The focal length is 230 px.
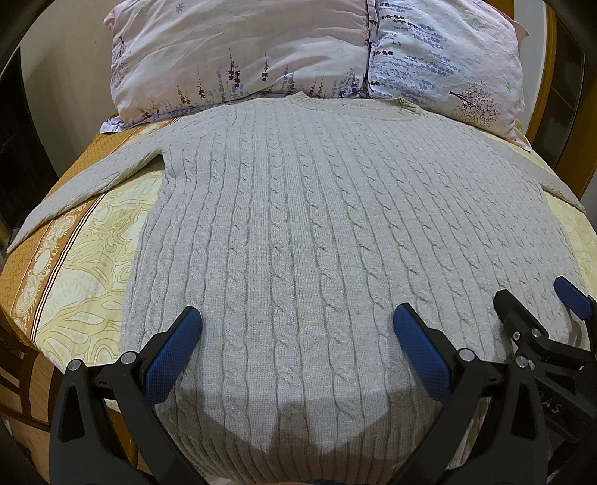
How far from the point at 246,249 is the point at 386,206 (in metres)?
0.106

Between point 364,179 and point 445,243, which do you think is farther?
point 364,179

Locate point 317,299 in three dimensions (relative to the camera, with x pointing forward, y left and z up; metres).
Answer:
(0.120, -0.011, -0.030)

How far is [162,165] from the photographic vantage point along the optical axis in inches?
8.60

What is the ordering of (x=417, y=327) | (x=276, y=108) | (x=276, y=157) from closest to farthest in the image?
(x=417, y=327) → (x=276, y=157) → (x=276, y=108)

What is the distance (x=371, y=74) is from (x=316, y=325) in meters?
0.431

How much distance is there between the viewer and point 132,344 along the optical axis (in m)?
0.097

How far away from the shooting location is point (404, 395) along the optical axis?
0.279 ft

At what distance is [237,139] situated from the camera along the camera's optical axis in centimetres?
23.2

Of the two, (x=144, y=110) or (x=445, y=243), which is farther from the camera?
(x=144, y=110)

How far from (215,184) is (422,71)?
1.316ft

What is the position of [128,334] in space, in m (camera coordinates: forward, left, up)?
(0.100, 0.098, -0.053)

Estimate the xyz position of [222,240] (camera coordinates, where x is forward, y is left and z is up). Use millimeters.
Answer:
(143, 48, 2)

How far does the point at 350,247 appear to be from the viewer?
14.0 cm

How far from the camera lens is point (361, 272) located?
129 mm

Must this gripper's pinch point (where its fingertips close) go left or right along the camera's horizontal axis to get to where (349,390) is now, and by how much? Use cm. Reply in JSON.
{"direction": "right", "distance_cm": 2.4}

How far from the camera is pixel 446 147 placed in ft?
0.795

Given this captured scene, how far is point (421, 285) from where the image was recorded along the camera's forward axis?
0.121 metres

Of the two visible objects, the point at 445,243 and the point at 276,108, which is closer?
the point at 445,243

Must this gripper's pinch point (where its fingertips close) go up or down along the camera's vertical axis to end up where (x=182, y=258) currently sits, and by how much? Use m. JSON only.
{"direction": "up", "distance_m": 0.025}

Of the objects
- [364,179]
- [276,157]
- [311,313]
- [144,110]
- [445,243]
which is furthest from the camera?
[144,110]

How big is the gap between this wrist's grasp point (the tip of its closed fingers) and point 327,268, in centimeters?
2.7

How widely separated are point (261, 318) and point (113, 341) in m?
0.101

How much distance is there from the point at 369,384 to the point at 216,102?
0.454 m

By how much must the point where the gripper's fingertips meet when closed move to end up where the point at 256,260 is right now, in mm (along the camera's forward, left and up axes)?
(4, 24, 25)

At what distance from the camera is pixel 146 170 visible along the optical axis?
0.710 feet

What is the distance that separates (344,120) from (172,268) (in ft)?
0.888
